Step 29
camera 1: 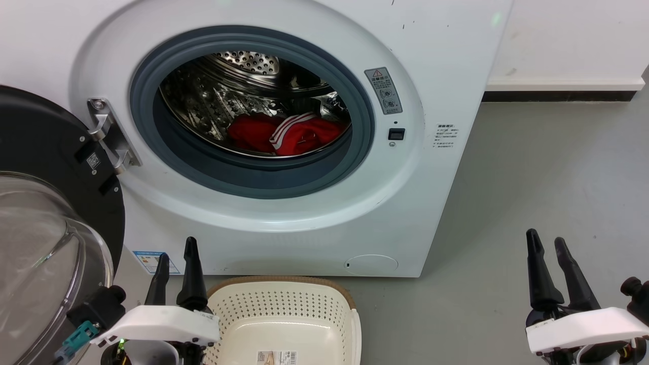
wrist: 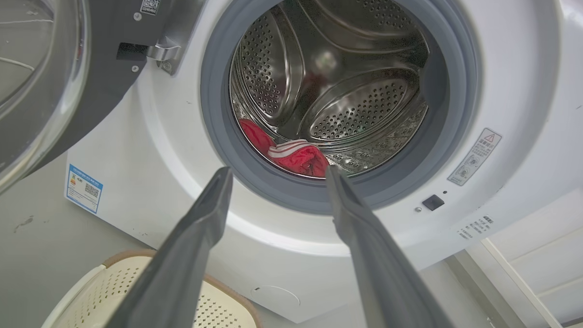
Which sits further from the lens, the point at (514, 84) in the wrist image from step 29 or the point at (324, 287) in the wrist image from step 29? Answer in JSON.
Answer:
{"answer": "point at (324, 287) in the wrist image from step 29"}
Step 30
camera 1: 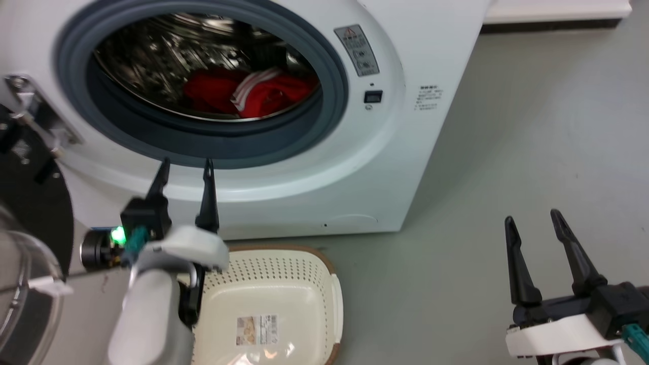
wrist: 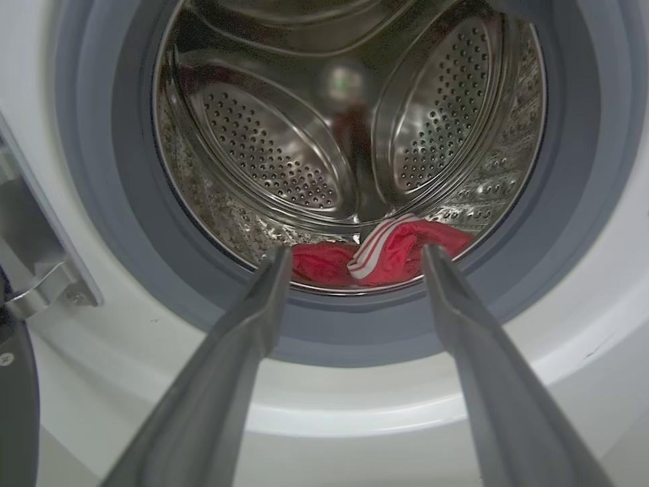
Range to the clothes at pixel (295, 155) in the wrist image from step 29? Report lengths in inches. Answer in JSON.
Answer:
{"answer_in": 17.8}
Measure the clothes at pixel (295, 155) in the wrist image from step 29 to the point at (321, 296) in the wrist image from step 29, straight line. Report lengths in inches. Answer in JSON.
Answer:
{"answer_in": 11.9}
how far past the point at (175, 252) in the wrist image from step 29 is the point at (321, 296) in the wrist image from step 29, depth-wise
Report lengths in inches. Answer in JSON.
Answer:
{"answer_in": 17.2}
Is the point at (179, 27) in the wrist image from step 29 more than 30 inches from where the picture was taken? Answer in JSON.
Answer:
{"answer": false}
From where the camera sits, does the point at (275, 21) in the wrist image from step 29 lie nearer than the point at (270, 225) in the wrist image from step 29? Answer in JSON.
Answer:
{"answer": false}
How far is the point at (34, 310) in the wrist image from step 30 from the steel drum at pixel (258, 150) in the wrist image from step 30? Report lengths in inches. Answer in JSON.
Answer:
{"answer_in": 17.1}
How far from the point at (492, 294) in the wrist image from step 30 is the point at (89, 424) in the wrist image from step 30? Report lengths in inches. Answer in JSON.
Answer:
{"answer_in": 14.7}
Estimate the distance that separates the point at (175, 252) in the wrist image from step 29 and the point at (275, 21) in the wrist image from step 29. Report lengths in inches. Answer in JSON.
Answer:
{"answer_in": 25.8}
